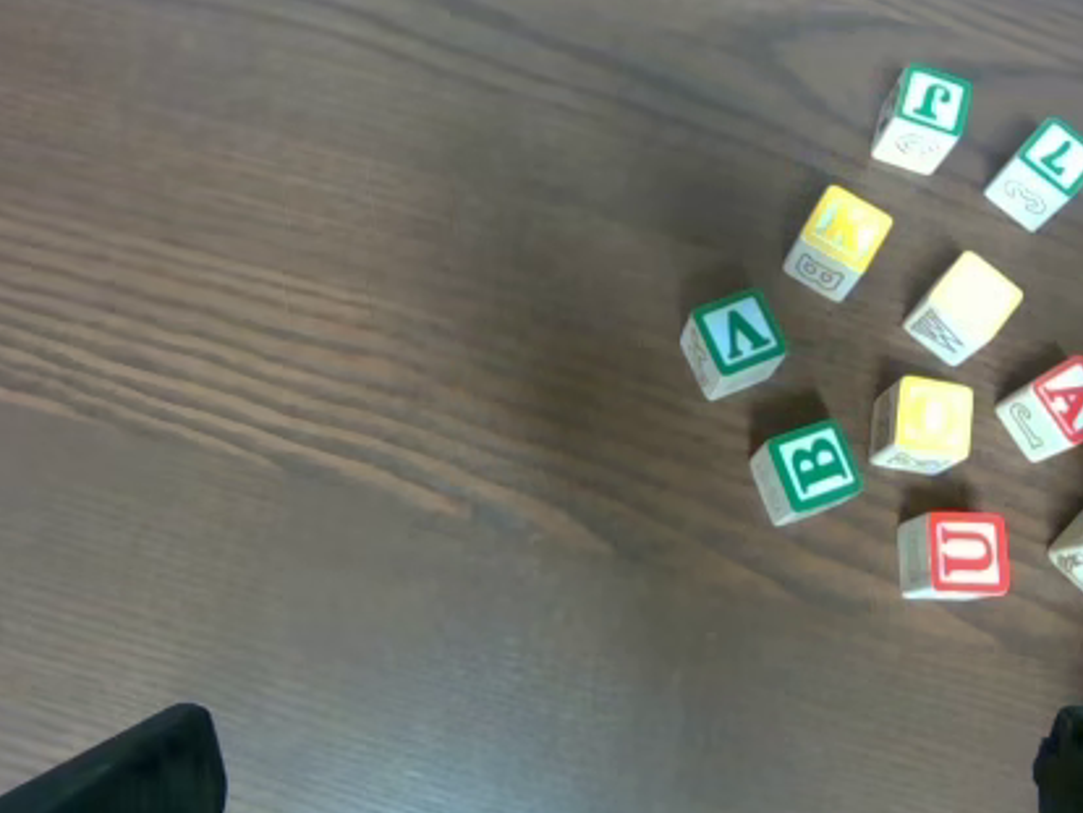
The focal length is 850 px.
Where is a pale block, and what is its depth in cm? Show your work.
Location: (958, 320)
Endpoints: (931, 351), (996, 270)
Size in pixels = √((996 − 931)² + (351 − 270)²) = 104 px
True size ≈ 4.1 cm
Depth = focal length × true size ÷ size in pixels = 850 × 4.1 ÷ 104 = 33.5 cm
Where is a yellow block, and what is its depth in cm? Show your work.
Location: (846, 228)
Endpoints: (813, 210), (877, 246)
Size in pixels = √((877 − 813)² + (246 − 210)²) = 73 px
True size ≈ 3.0 cm
Depth = focal length × true size ÷ size in pixels = 850 × 3.0 ÷ 73 = 34.9 cm
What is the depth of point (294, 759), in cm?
30.9
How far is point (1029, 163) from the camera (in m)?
0.363
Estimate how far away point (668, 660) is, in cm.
32.9
